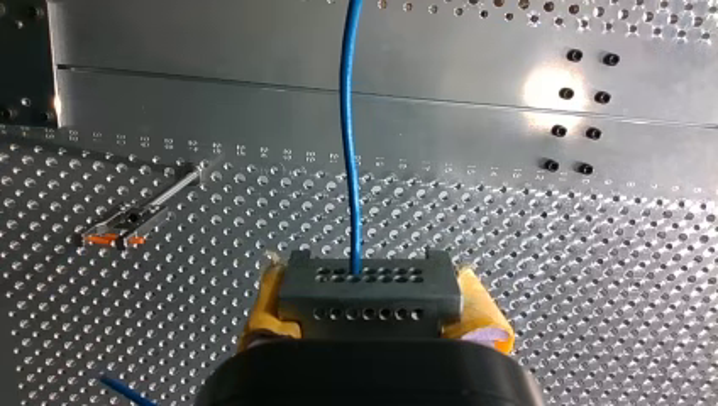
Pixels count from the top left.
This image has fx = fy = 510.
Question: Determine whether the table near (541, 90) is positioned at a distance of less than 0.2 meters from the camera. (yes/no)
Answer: No.

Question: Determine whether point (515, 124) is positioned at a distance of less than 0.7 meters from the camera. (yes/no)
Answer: Yes.

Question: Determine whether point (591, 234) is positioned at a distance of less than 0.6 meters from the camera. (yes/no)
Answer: Yes.

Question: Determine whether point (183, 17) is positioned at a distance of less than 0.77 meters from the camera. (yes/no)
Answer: Yes.

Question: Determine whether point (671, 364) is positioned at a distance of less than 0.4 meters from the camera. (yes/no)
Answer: No.

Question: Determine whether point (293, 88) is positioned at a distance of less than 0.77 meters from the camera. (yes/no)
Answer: Yes.

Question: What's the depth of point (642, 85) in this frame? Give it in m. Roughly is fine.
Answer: 0.42 meters.

